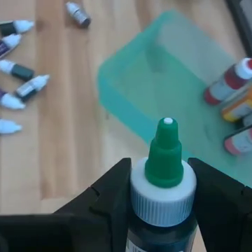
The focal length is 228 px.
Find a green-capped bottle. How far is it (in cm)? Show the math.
Pixel: (163, 183)
Edges: (131, 184), (195, 185)
Span in the image = sqrt((195 - 131)^2 + (185 - 184)^2) = 64 px
Actual span: about 2.5 cm
Distance from the camera = focal length * actual span / span in the image = 228 * 2.5 / 64 = 8.9 cm
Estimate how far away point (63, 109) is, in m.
0.317
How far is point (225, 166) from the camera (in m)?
0.361
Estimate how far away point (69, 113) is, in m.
0.318
